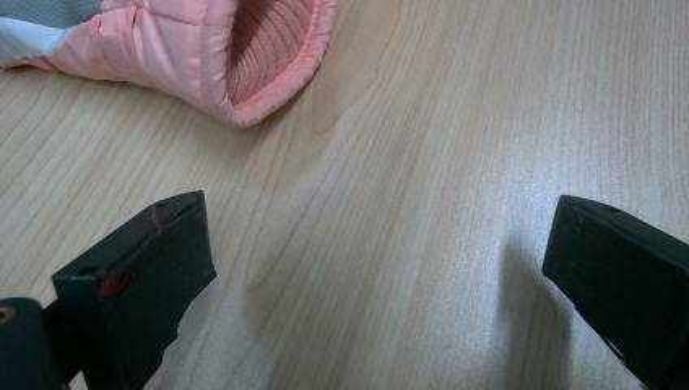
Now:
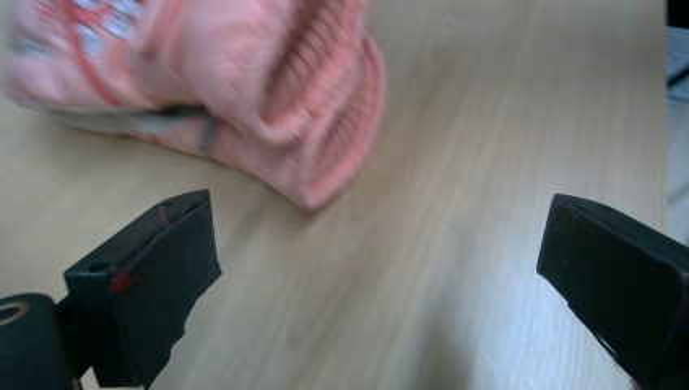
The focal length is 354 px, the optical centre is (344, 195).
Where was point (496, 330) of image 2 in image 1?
[505, 247]
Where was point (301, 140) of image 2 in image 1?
moved
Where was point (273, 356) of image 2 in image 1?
[229, 308]
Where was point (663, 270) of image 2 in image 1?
on the gripper
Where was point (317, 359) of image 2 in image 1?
[283, 306]
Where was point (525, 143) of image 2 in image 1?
[530, 14]
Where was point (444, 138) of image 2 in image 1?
[426, 20]
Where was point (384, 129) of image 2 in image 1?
[349, 18]
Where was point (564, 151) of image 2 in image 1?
[582, 18]
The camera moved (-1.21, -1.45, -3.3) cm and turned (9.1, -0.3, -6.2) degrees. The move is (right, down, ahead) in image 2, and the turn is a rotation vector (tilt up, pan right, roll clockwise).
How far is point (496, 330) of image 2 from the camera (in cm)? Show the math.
Match in image 1: (505, 247)
Lens distortion: small
With the camera's turn undone = (505, 247) rotated by (-9.1, 0.3, 6.2) degrees = (504, 325)
Disparity in x = 504 - 496 = 8 px, too small to triangulate
Depth ≈ 13.4 cm
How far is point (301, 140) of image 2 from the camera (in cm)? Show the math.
Match in image 1: it moved, so can't triangulate
Depth ≈ 14.7 cm
